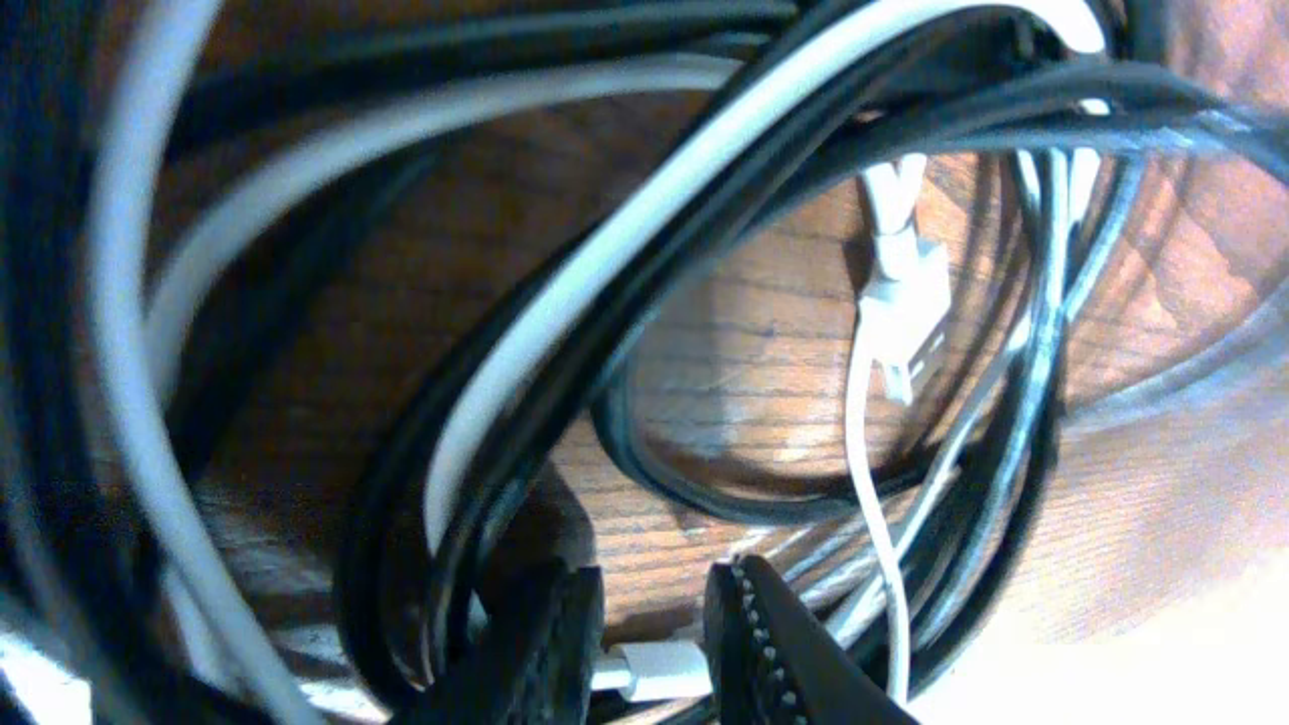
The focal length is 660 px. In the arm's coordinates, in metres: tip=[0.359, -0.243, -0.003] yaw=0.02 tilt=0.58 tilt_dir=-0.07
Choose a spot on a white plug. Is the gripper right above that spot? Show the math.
White plug: pixel (653, 671)
Where the gripper would land: (620, 565)
Gap right in the picture ≈ 0.003 m
Gap up in the picture ≈ -0.019 m
Picture right, in the arm's axes = (cos(yaw), sin(yaw)) = (cos(0.02), sin(0.02)) = (1.000, 0.020)
Picture up, in the arm's axes = (-sin(yaw), cos(yaw)) = (-0.020, 1.000)
Move = gap right × picture right + gap up × picture up = 0.003 × (1.000, 0.020) + (-0.019) × (-0.020, 1.000) = (0.003, -0.019) m
Target = tip + move = (0.359, -0.243) + (0.003, -0.019) = (0.362, -0.262) m
Length of the move = √(0.003² + (-0.019)²) = 0.019 m
Lined up (within 0.02 m)? 0.019 < 0.02, so yes
